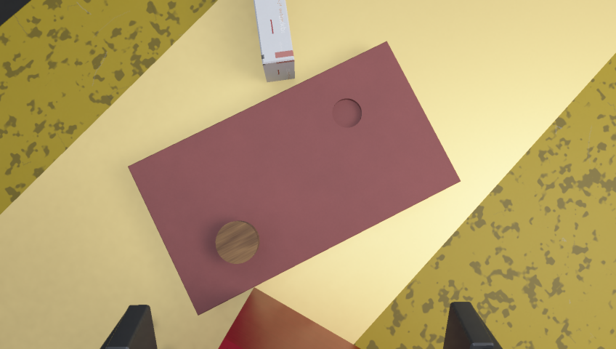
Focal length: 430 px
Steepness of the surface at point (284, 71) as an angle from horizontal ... 90 deg
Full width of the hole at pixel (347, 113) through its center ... 1.9 centimetres
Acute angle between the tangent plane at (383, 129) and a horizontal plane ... 0 deg
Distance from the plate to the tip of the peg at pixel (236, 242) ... 1.1 centimetres
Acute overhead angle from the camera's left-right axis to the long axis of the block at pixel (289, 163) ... 27 deg
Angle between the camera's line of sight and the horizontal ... 85 deg
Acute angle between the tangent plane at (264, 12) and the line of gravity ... 90 deg
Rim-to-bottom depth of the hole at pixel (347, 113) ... 0.3 centimetres
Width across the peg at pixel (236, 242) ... 2.5 centimetres
